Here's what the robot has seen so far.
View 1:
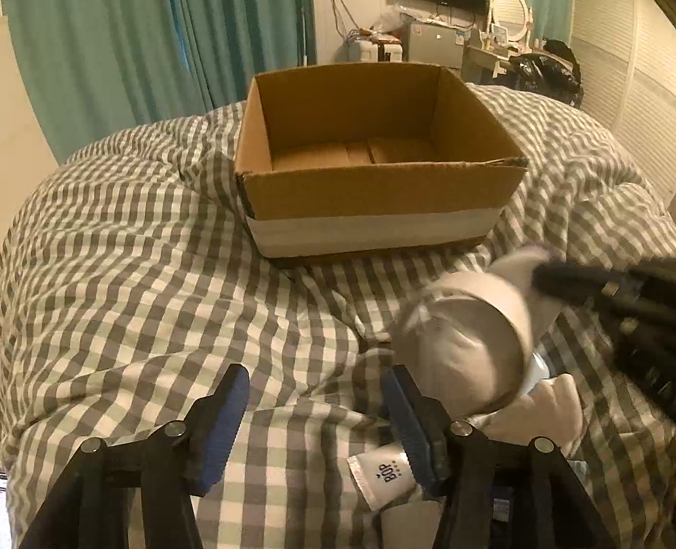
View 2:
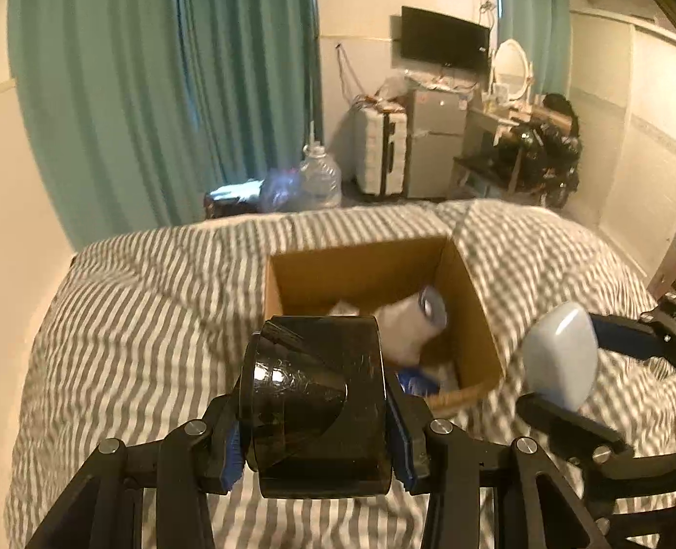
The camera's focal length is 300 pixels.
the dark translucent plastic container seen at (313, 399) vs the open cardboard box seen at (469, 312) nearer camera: dark translucent plastic container
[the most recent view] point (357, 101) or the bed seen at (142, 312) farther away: point (357, 101)
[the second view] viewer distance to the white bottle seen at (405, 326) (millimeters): 312
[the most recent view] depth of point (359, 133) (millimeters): 1871
